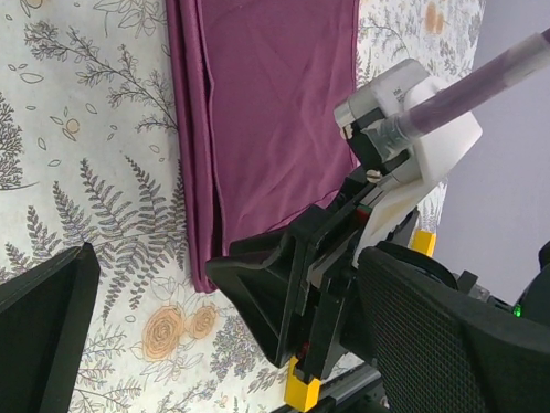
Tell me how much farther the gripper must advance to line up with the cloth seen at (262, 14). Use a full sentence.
The approach depth from the fingertips to the cloth seen at (262, 14) is about 23.6 cm.

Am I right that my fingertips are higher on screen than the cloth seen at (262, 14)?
No.

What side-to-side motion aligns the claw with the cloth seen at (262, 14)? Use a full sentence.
Centering the tool tip on the cloth seen at (262, 14) calls for a sideways translation of 2.5 cm to the right.

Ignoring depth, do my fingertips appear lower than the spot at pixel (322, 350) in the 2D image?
No.

